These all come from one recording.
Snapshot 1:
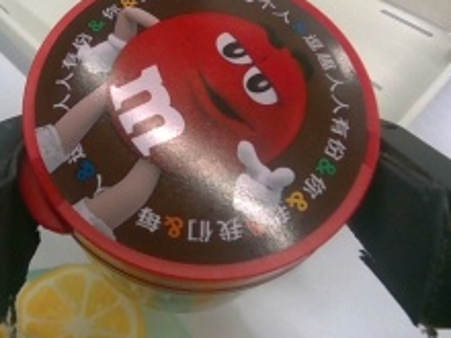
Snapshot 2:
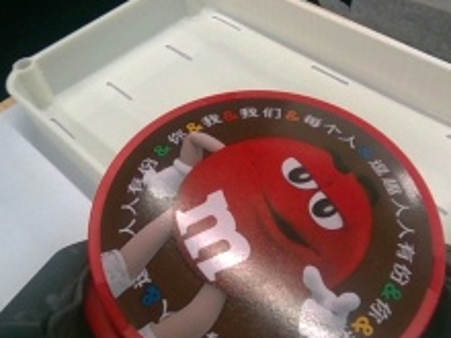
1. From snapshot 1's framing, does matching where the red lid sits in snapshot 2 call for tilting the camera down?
no
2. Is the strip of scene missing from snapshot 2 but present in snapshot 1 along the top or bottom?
bottom
